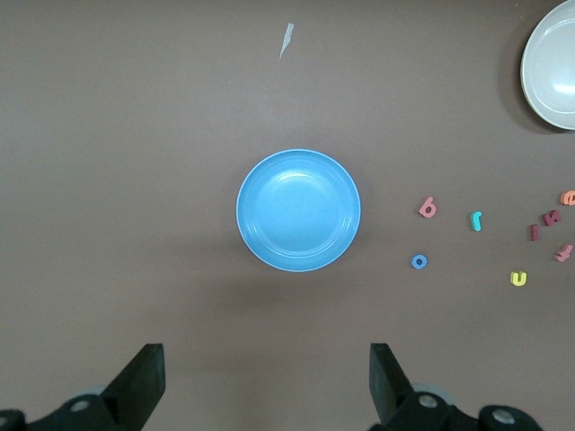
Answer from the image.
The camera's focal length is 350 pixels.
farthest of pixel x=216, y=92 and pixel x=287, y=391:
Pixel x=287, y=391
